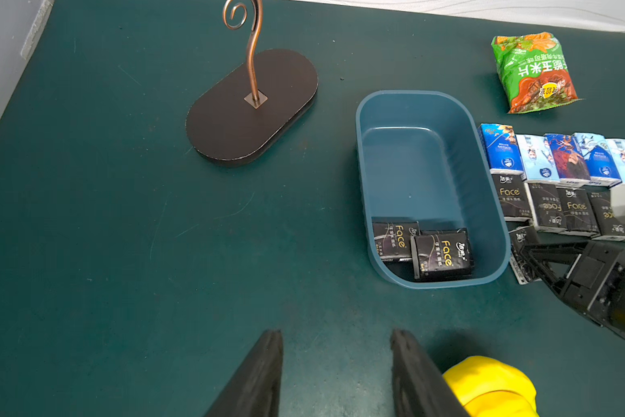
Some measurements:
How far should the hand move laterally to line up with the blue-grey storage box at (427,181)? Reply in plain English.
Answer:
The sideways correction needed to align the end effector with the blue-grey storage box at (427,181) is 5.0 inches right.
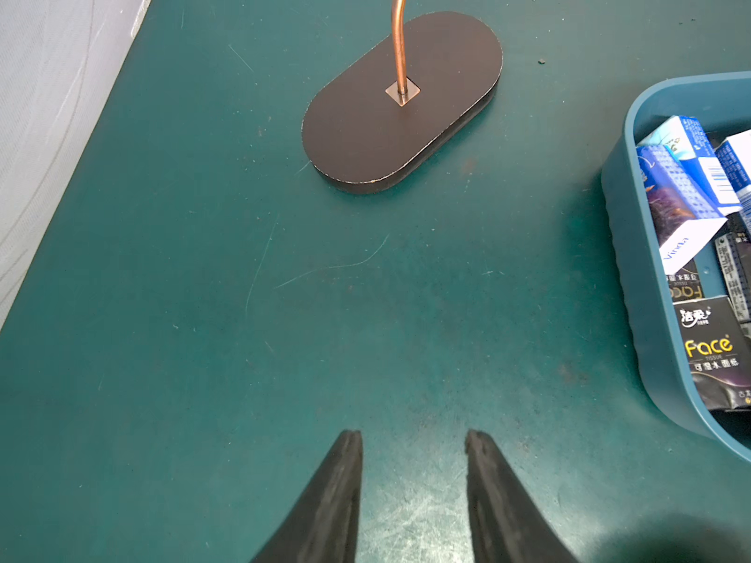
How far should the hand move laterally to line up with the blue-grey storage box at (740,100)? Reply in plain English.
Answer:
The sideways correction needed to align the end effector with the blue-grey storage box at (740,100) is 9.6 inches right.
